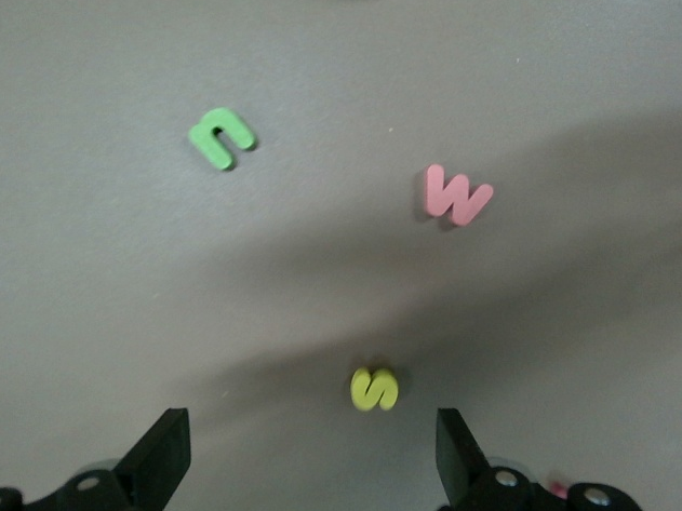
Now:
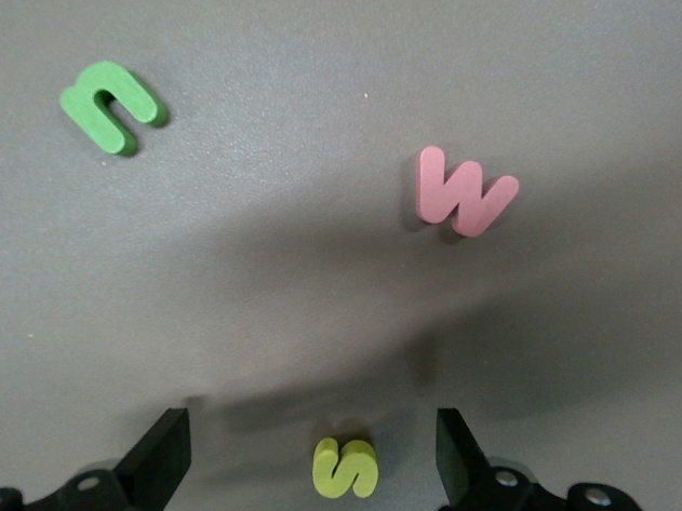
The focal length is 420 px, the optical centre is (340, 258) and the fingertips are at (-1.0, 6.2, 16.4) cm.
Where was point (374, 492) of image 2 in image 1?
[394, 407]
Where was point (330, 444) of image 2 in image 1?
[364, 372]
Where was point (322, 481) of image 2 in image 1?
[358, 398]
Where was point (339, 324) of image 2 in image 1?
[368, 289]
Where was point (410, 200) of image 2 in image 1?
[419, 201]
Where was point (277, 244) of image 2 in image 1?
[326, 234]
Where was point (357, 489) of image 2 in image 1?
[383, 402]
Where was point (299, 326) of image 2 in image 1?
[339, 291]
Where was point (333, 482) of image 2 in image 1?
[366, 398]
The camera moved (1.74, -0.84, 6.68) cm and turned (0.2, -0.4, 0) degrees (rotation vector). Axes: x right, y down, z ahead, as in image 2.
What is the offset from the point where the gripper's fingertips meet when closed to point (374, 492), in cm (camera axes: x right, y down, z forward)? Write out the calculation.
Match in image 1: (394, 407)
Lens distortion: small
With the camera's turn undone = (394, 407) rotated by (-0.2, 0.4, 0) degrees = (397, 409)
Shift in y = 409 - 492 = -83 px
Pixels from centre = 409 - 258 = 151 px
Depth = (focal length * move down - pixels from centre * move ahead) / shift = (420 * (-0.84) - 151 * 6.68) / (-83) = (-352.8 - 1008.68) / (-83) = -1361.48 / (-83) = 16.4 cm
Right of the camera = (x - centre x) * depth / focal length = (374 - 340) * 16.4 / 420 = 1.3 cm
Down from the camera = (y - centre y) * depth / focal length = (492 - 258) * 16.4 / 420 = 9.1 cm
Offset = (right, down, depth) - fingertips = (1.3, 9.1, 16.4) - (-1.0, 6.2, 16.4) = (2.3, 2.9, 0.0) cm
Between the fingers? no
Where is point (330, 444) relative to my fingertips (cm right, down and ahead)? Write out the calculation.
Match in image 1: (364, 372)
Lens distortion: small
With the camera's turn undone = (364, 372) rotated by (-0.2, 0.4, 0) degrees = (367, 374)
Shift in y = 374 - 444 = -70 px
Pixels from centre = 374 - 258 = 116 px
Depth = (focal length * move down - pixels from centre * move ahead) / shift = (420 * (-0.84) - 116 * 6.68) / (-70) = (-352.8 - 774.88) / (-70) = -1127.68 / (-70) = 16.1 cm
Right of the camera = (x - centre x) * depth / focal length = (330 - 340) * 16.1 / 420 = -0.4 cm
Down from the camera = (y - centre y) * depth / focal length = (444 - 258) * 16.1 / 420 = 7.1 cm
Offset = (right, down, depth) - fingertips = (-0.4, 7.1, 16.1) - (-1.0, 6.2, 16.4) = (0.6, 0.9, -0.3) cm
Between the fingers? yes
